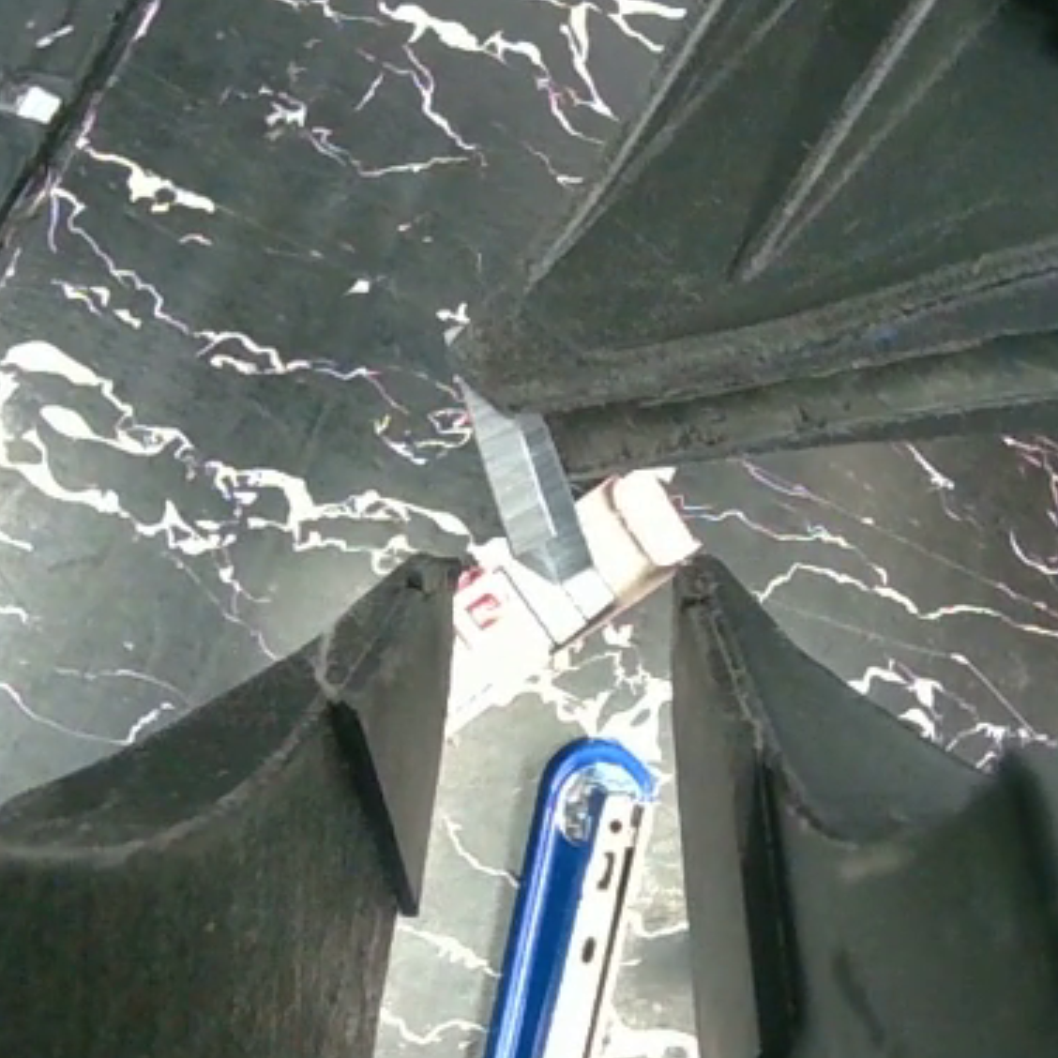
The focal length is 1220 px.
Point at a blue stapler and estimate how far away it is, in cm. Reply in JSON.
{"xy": [564, 932], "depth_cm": 37.0}
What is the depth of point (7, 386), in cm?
36.3
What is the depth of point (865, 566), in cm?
44.9
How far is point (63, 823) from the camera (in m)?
0.069
